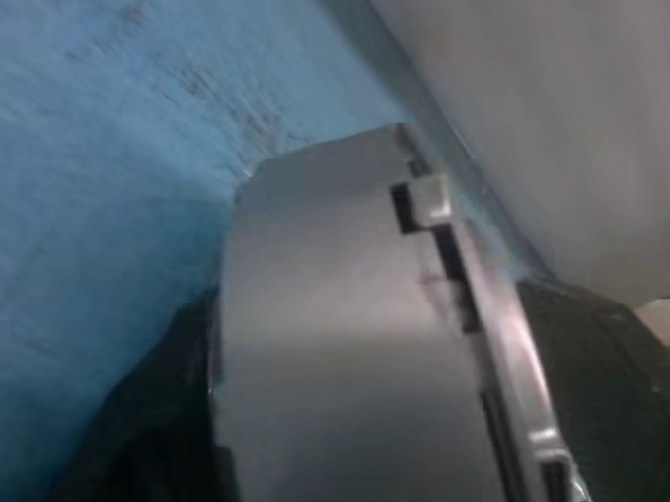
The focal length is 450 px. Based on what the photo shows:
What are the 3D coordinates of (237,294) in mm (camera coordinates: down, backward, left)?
(6, -67, 15)

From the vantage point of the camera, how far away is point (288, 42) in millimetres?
235

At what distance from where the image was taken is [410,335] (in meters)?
0.060

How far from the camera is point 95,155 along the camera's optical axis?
0.102 metres

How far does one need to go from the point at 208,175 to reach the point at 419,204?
0.275 feet

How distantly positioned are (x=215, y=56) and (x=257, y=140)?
0.035 metres

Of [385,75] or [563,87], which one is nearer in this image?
[385,75]

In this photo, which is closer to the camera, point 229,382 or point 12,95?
point 229,382

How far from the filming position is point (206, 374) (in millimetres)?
73

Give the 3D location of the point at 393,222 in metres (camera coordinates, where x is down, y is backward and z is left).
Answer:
(-0.004, -0.068, -0.009)

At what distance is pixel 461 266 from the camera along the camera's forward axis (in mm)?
66

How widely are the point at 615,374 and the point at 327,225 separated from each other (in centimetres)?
5.0

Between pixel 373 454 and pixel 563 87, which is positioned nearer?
pixel 373 454

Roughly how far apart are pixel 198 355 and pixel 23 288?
0.034 metres

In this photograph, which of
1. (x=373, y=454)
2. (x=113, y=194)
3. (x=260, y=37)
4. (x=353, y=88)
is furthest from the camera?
(x=353, y=88)

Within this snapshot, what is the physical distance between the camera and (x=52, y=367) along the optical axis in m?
0.076

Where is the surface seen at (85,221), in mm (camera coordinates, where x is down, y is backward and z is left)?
(-6, -93, 52)

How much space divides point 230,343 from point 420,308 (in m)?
0.027

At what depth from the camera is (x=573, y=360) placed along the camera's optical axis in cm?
7.4

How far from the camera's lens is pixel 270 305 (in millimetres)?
65

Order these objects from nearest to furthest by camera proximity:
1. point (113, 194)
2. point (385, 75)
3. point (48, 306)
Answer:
1. point (48, 306)
2. point (113, 194)
3. point (385, 75)

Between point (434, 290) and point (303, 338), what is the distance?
19 mm

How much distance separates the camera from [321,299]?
64 millimetres
